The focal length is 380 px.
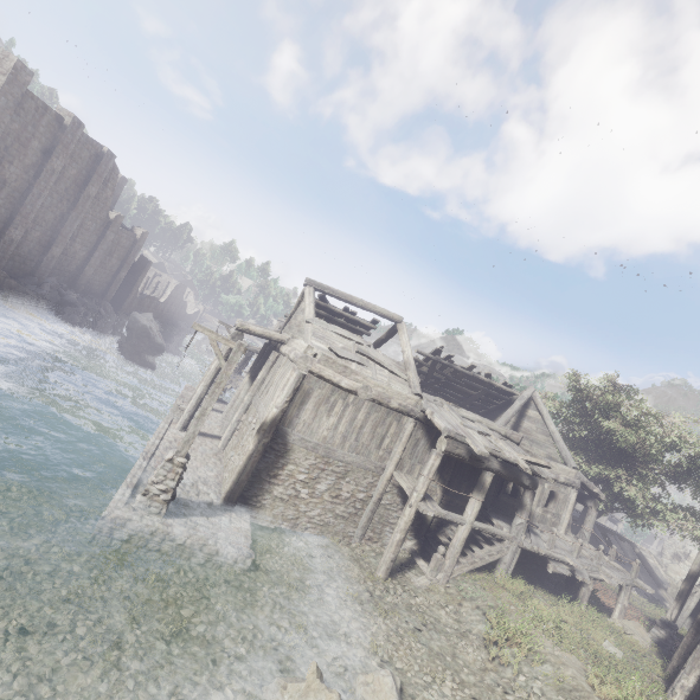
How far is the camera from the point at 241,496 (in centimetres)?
1274

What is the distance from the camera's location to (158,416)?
2080cm

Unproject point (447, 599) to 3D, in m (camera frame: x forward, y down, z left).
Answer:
(12.09, 8.18, -3.18)

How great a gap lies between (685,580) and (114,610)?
21705 millimetres

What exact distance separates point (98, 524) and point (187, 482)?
3504 millimetres

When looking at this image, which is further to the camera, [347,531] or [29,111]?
[29,111]

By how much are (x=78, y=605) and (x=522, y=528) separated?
1342cm

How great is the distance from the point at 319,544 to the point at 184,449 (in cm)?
612

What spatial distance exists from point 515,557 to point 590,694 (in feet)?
16.5

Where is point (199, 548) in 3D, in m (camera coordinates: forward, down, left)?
(9.96, 5.29, 3.98)

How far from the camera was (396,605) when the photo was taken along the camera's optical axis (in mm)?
11013

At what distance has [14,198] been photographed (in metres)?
27.6

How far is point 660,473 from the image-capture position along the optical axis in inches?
917

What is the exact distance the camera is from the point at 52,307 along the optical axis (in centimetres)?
3139

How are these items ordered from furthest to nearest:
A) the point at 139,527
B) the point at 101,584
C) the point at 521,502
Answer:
the point at 521,502, the point at 139,527, the point at 101,584

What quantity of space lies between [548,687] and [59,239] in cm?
4135

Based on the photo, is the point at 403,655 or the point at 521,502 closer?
the point at 403,655

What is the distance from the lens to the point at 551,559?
14.7 m

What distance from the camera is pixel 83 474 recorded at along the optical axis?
1186 centimetres

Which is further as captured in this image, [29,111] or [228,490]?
[29,111]

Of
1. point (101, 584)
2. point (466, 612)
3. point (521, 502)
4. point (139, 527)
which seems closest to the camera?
point (101, 584)

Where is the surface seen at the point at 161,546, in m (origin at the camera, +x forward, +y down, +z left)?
(9.68, 5.07, 4.83)

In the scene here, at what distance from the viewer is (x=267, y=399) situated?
47.8 ft
